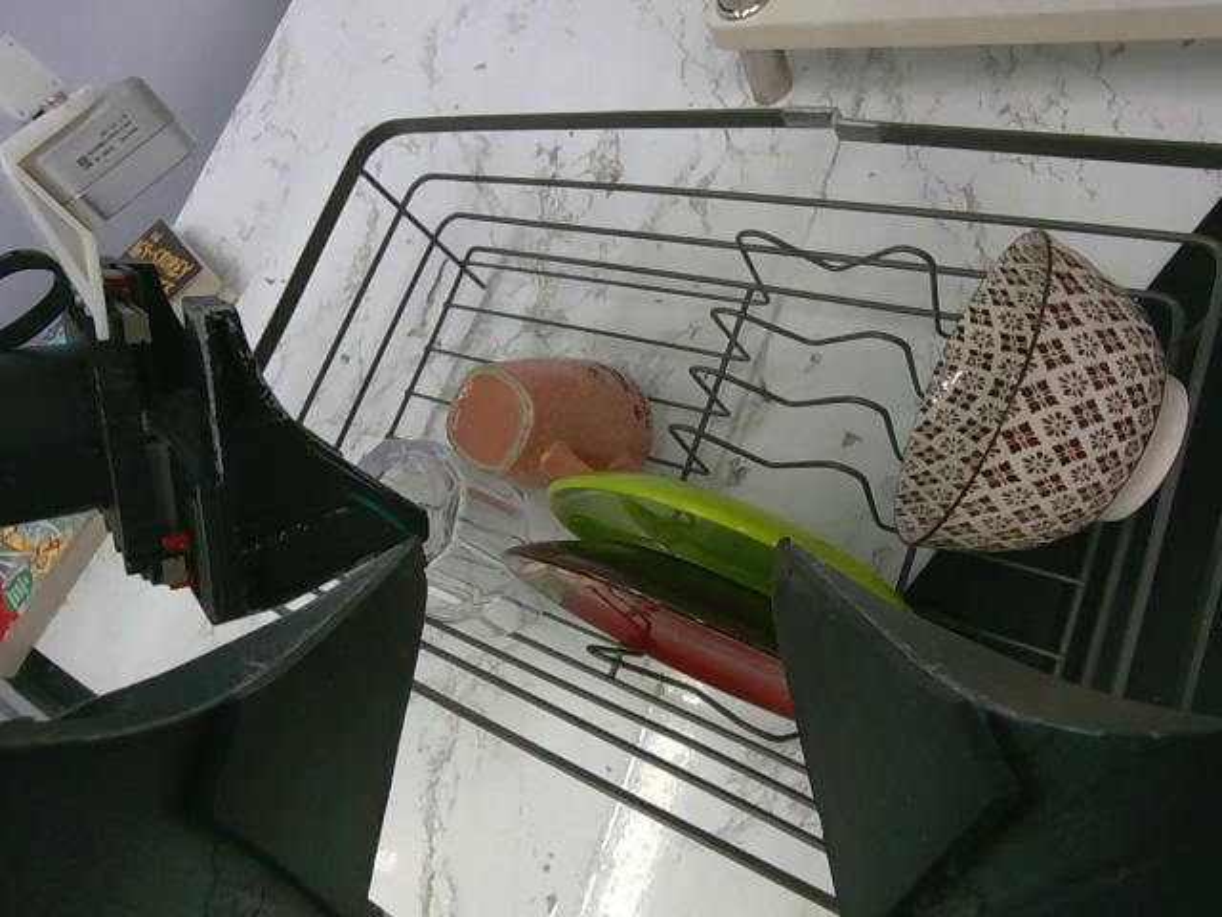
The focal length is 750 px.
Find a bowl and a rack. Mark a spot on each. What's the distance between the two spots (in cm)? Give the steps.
Bowl: pixel (1032, 392), depth ≈ 20.9 cm
Rack: pixel (592, 121), depth ≈ 33.7 cm
Difference in the image plane ≈ 18.5 cm
Depth difference = 33.7 − 20.9 = 12.8 cm
Straight-line distance = √(difference in the image plane² + depth difference²) = √(18.5² + 12.8²) = 22.5 cm
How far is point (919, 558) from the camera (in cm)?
32.8
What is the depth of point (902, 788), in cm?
8.5
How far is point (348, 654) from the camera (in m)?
0.105
